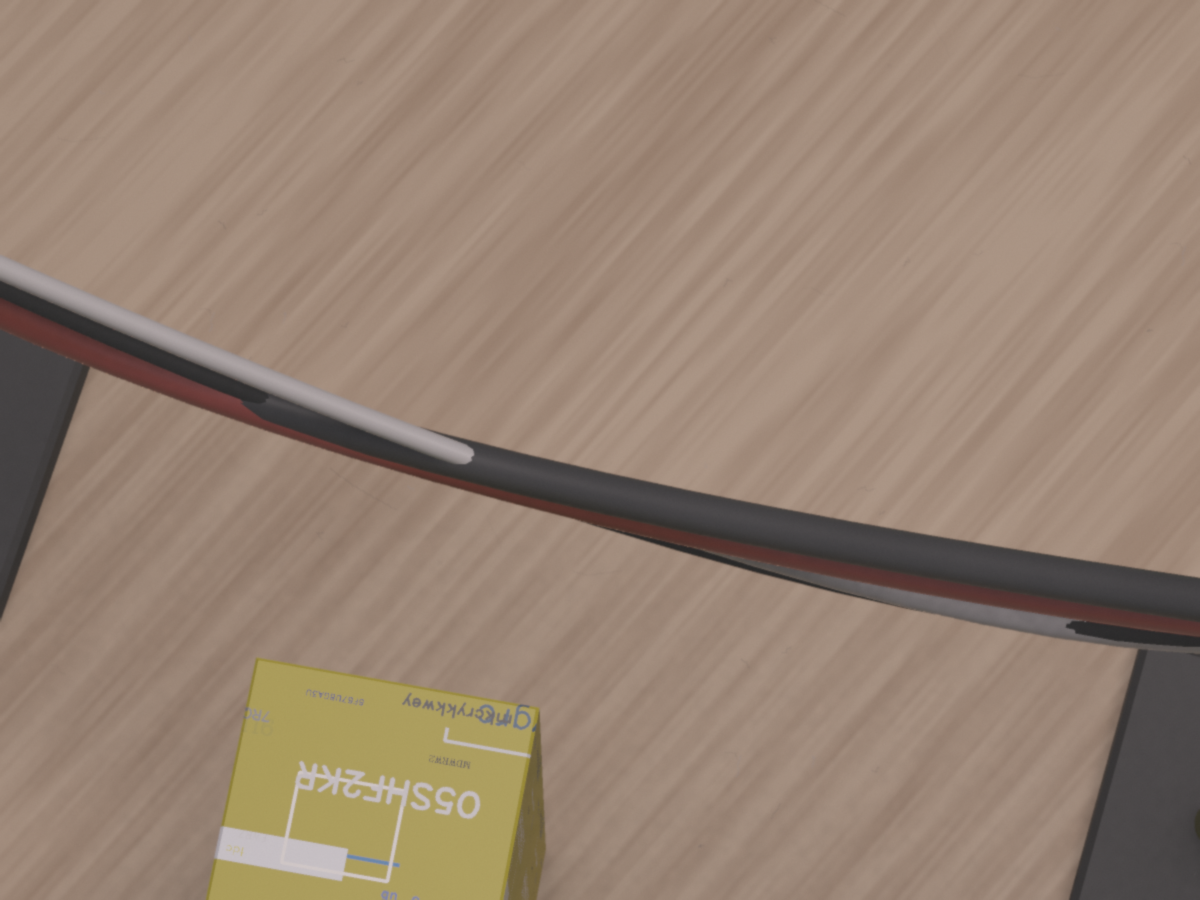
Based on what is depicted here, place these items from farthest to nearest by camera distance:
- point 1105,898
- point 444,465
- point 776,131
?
point 776,131
point 1105,898
point 444,465

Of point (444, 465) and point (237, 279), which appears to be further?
point (237, 279)

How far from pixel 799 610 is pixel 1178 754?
115 millimetres

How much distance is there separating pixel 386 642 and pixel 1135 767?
0.215 metres

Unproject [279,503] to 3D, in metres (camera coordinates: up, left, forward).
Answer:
(-0.015, 0.093, 1.226)

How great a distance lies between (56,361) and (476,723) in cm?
25.7

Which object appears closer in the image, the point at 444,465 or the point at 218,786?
the point at 444,465

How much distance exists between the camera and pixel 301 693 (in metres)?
1.020

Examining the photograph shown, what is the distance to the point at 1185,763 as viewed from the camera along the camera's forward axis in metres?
1.190

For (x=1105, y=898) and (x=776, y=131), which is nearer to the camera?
(x=1105, y=898)

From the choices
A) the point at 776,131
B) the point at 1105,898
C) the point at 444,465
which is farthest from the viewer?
the point at 776,131

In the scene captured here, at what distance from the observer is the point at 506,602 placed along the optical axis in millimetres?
1218

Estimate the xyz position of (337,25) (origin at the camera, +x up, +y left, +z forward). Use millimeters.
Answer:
(127, 78, 1266)

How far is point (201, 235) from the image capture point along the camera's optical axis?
4.094 ft

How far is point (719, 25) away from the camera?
1267 millimetres

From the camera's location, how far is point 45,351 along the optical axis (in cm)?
122.2

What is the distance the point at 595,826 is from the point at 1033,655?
13.5 cm

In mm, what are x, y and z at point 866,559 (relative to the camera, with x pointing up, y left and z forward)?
(-26, -64, 1017)

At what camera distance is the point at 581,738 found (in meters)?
1.207

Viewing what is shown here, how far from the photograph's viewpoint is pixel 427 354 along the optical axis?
1238 mm

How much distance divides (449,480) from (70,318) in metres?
0.102

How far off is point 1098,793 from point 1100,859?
0.024m

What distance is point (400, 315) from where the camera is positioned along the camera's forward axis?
1.241m
